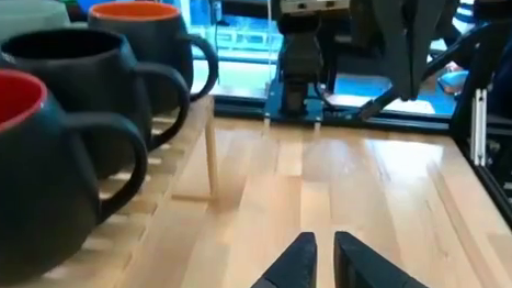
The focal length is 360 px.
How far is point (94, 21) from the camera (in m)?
0.336
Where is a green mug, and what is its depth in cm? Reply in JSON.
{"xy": [4, 18], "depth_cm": 34.0}
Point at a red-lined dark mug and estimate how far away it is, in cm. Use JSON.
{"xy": [21, 208], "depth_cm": 17.4}
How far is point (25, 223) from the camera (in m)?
0.179
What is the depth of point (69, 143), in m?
0.194
